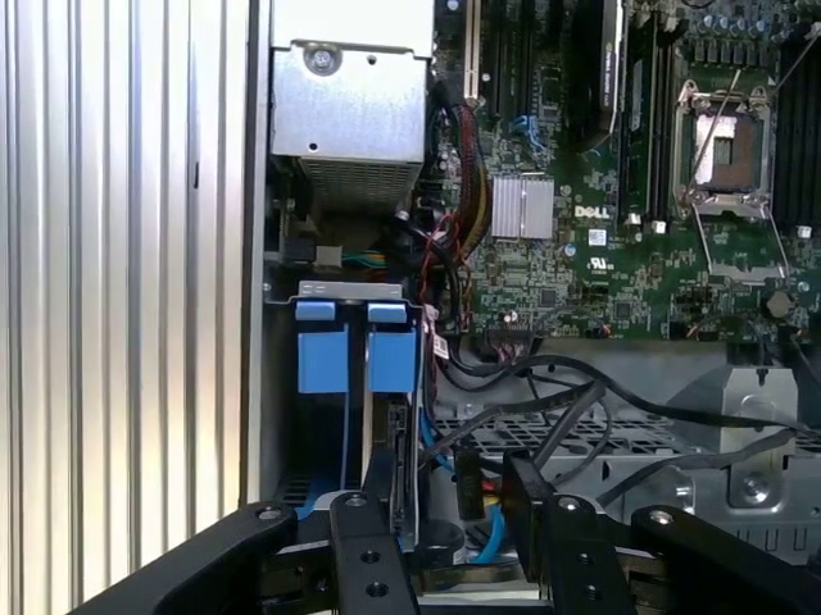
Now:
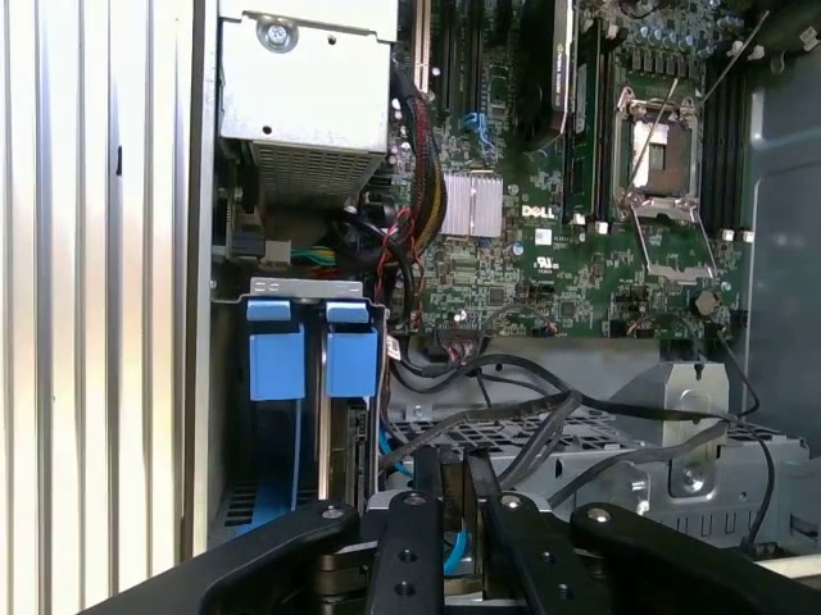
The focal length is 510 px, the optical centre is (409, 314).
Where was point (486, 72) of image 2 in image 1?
[538, 74]
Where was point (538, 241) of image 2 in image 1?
[591, 242]
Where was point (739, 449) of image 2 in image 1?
[810, 460]
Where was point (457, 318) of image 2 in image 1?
[507, 319]
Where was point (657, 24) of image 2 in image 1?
[723, 12]
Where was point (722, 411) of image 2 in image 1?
[790, 420]
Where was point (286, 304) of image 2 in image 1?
[331, 305]
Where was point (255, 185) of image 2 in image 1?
[309, 195]
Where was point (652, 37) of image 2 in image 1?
[717, 26]
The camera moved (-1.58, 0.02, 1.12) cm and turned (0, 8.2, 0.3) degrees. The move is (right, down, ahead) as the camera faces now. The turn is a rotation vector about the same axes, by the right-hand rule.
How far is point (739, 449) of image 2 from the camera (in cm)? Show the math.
In image 1: (810, 460)
Lens distortion: small
Without the rotation = (810, 460) rotated by (0, -8.2, -0.3) degrees = (704, 445)
Shift in x = 704 - 739 = -35 px
Pixels from centre = 704 - 409 = 295 px
Depth = (focal length * move right - pixels from centre * move ahead) / shift = (510 * (-1.58) - 295 * 1.12) / (-35) = (-805.8 - 330.4) / (-35) = -1136.2 / (-35) = 32.5 cm
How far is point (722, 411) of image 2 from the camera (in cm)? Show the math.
In image 1: (790, 420)
Lens distortion: small
Without the rotation = (790, 420) rotated by (0, -8.2, -0.3) degrees = (687, 409)
Shift in x = 687 - 722 = -35 px
Pixels from centre = 687 - 409 = 278 px
Depth = (focal length * move right - pixels from centre * move ahead) / shift = (510 * (-1.58) - 278 * 1.12) / (-35) = (-805.8 - 311.36) / (-35) = -1117.16 / (-35) = 31.9 cm
